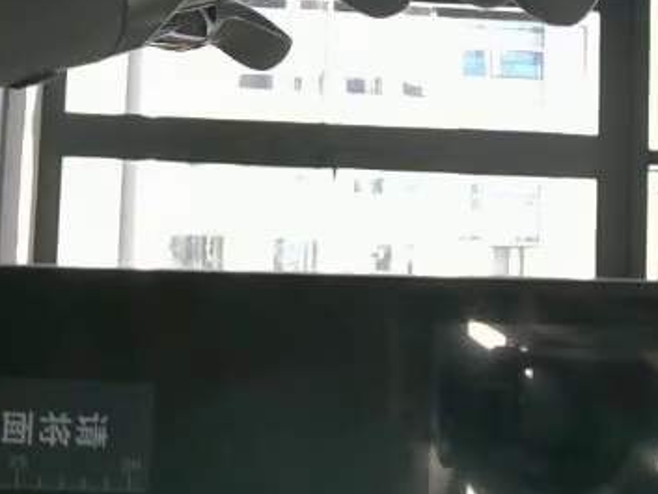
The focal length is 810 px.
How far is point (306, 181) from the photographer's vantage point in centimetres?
235.1

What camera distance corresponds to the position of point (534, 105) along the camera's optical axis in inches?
91.71

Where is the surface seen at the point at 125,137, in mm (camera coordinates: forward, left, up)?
(2365, 584, 322)

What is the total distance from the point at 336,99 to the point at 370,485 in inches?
80.92

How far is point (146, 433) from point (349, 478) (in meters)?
0.09

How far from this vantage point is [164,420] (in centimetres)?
35.8

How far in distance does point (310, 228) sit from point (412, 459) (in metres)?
2.01

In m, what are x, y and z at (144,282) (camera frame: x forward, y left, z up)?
(0.358, 0.080, -0.015)

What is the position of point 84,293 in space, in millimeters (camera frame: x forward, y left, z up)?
(359, 105, -20)

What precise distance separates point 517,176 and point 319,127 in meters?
0.60

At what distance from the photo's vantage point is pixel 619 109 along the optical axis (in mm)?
2322

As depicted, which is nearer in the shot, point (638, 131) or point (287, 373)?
point (287, 373)

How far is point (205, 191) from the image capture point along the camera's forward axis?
235.8 cm

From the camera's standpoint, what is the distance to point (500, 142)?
2.34m

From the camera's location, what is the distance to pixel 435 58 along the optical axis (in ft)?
7.63

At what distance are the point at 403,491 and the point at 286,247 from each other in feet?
6.62

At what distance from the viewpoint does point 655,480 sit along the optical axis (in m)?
0.35

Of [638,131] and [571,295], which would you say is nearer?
[571,295]

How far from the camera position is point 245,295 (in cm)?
35.7

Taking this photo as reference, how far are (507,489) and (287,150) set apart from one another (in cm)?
204.7
